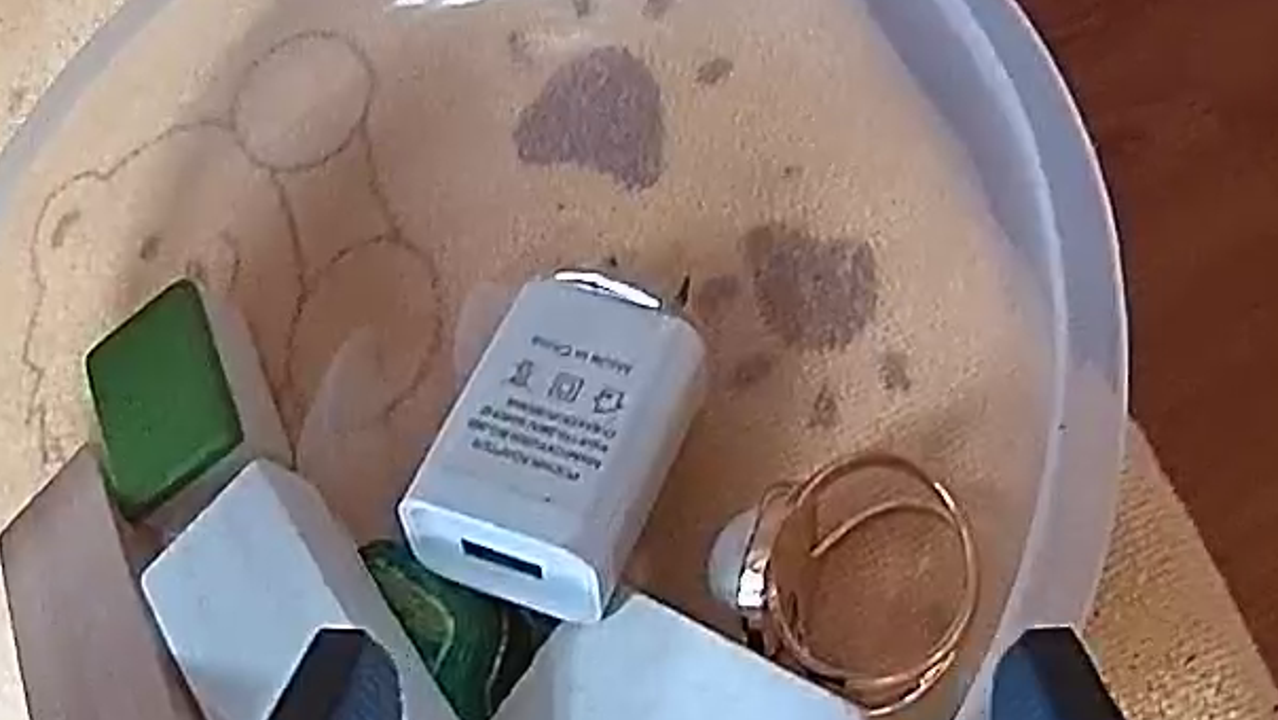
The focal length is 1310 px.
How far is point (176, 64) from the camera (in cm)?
28.5
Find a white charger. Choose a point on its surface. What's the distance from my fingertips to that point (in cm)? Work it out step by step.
Where the fingertips would meet: pixel (714, 677), depth ~ 12.9 cm
White charger: pixel (538, 483), depth ~ 17.4 cm
Ahead = object depth - fingertip depth = 17.4 - 12.9 = 4.5 cm
Right of the fingertips ~ -2.3 cm
Down from the fingertips ~ -1.4 cm
Straight-line distance = sqrt(ahead**2 + right**2 + down**2) = sqrt(4.5**2 + (-2.3)**2 + (-1.4)**2) = 5.2 cm
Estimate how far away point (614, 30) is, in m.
0.243
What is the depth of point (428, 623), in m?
0.182
